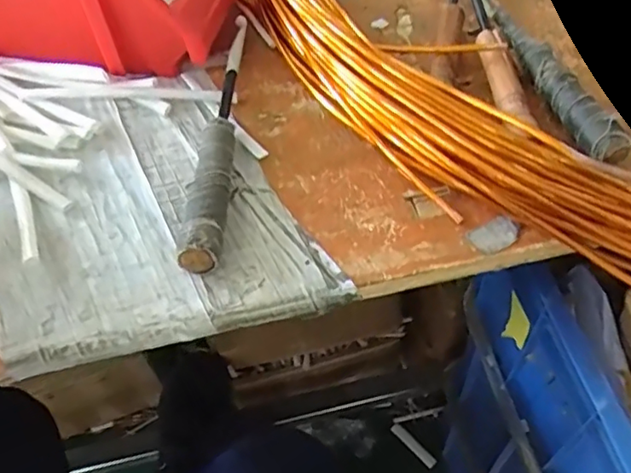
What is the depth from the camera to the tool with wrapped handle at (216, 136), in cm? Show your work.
Edge pixels: (240, 14), (195, 274)
Physical span across the view: about 20.0 cm
Apparent span = sqrt((240 - 195)^2 + (274 - 14)^2) = 264 px
Focal length: about 580 px
Depth = focal length * physical span / apparent span = 580 * 20.0 / 264 = 43.9 cm
